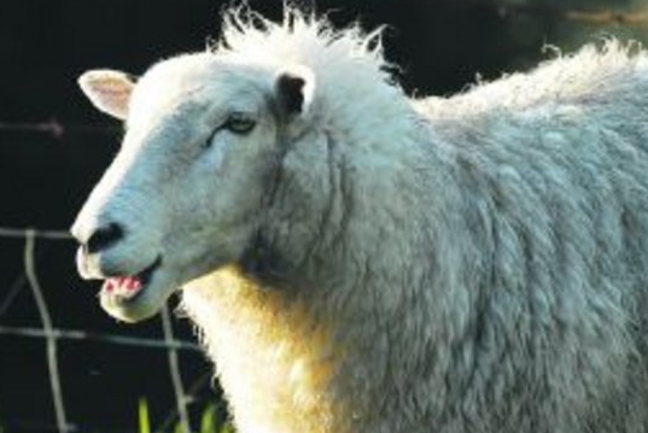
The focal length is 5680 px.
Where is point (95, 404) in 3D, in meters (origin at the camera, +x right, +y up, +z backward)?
(-1.11, -0.91, -27.59)

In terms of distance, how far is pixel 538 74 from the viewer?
1338 cm

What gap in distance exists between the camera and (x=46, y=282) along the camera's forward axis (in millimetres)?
27893

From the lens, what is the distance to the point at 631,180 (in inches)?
495

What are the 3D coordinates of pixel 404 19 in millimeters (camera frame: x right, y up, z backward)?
(422, 1025, -29635)

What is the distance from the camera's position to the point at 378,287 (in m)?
11.6

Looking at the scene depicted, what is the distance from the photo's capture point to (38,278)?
27816 millimetres

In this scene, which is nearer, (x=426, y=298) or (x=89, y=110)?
(x=426, y=298)

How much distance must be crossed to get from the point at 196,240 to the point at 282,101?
51 cm

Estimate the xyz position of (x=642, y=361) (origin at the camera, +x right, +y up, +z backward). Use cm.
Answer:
(68, -31, -1218)

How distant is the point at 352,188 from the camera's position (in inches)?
454

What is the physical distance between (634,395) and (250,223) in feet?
4.00

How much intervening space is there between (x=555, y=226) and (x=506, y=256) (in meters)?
0.25

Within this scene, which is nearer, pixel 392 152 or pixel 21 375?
pixel 392 152

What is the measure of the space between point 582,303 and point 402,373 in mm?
515

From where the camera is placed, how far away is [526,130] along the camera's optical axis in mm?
12618

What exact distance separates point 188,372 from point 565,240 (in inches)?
675

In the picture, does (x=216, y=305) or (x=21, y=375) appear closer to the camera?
(x=216, y=305)

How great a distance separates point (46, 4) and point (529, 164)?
674 inches

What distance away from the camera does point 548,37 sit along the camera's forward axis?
33.2 metres

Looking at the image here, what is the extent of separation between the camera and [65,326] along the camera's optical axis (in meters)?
27.9
